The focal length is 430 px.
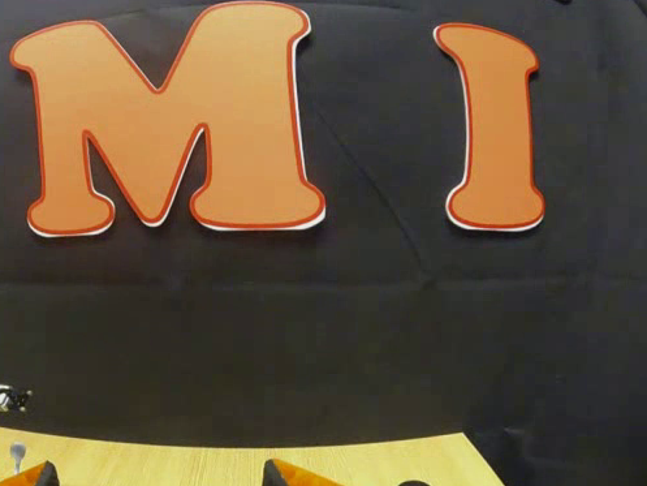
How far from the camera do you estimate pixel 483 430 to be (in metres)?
0.630

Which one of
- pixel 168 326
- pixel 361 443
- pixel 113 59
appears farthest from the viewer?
pixel 361 443

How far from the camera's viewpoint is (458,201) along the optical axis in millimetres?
528

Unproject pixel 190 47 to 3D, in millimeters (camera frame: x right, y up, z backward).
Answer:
(-131, 269, -438)

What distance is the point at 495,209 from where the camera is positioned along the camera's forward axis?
1.757 ft

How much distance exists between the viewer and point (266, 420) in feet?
1.881

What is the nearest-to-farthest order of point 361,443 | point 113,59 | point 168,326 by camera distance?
point 113,59 < point 168,326 < point 361,443

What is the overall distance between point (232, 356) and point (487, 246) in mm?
389

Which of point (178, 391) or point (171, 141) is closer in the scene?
point (171, 141)

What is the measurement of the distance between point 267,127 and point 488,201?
0.302 metres

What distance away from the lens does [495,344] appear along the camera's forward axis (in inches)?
23.08

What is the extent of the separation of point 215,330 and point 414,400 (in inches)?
12.95

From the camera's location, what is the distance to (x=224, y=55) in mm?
445

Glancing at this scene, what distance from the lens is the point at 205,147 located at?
465 mm

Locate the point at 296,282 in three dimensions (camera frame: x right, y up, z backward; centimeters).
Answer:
(-3.4, -5.5, -52.3)

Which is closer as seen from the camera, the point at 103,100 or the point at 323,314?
the point at 103,100

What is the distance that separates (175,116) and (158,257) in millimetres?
200

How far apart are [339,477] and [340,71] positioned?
0.608 meters

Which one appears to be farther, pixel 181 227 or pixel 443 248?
pixel 443 248

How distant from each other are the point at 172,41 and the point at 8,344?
1.841 ft

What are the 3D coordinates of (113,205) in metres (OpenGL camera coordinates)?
(-0.252, 0.058, -0.467)

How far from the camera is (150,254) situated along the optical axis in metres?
0.490

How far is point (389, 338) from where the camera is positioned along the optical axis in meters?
0.561
